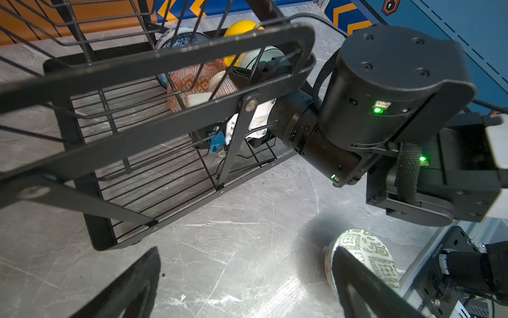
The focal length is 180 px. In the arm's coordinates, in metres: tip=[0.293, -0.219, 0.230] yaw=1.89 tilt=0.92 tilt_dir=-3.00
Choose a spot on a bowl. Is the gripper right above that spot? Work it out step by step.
Bowl: at (358, 241)
Where the gripper would land: (215, 248)
Error right in the picture: about 0.249 m
Error up in the picture: about 0.009 m
Picture right, in the arm's axes = (cos(yaw), sin(yaw)) = (cos(1.89), sin(1.89)) = (-0.314, 0.949)
Picture up, in the arm's axes = (-sin(yaw), cos(yaw)) = (-0.949, -0.314)
Move = error right * picture right + error up * picture up = 0.249 * (-0.314, 0.949) + 0.009 * (-0.949, -0.314) = (-0.087, 0.233) m
Target = tip + move = (0.293, -0.219) + (-0.087, 0.233) = (0.206, 0.014) m
Distance to move = sqrt((-0.087)^2 + 0.233^2) = 0.249 m
Lined up (within 0.02 m)? 0.249 >= 0.02, so no
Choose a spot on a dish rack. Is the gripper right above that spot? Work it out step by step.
Dish rack: at (117, 158)
Where the gripper would land: (215, 248)
Error right in the picture: about -0.065 m
Error up in the picture: about 0.040 m
Picture right, in the arm's axes = (cos(yaw), sin(yaw)) = (cos(1.89), sin(1.89)) = (-0.314, 0.949)
Picture up, in the arm's axes = (-sin(yaw), cos(yaw)) = (-0.949, -0.314)
Move = error right * picture right + error up * picture up = -0.065 * (-0.314, 0.949) + 0.040 * (-0.949, -0.314) = (-0.018, -0.074) m
Target = tip + move = (0.293, -0.219) + (-0.018, -0.074) = (0.275, -0.293) m
Distance to move = sqrt((-0.018)^2 + (-0.074)^2) = 0.076 m
Lined up (within 0.02 m)? 0.076 >= 0.02, so no
